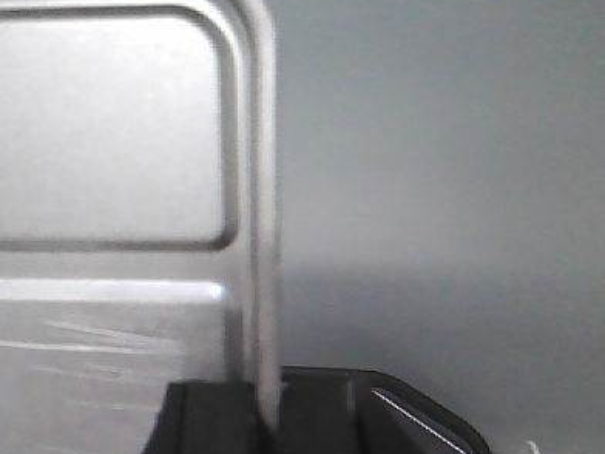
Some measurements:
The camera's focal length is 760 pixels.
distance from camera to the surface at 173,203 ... 13.1 centimeters
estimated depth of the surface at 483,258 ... 93.2 centimeters
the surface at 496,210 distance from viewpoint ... 90.2 centimeters
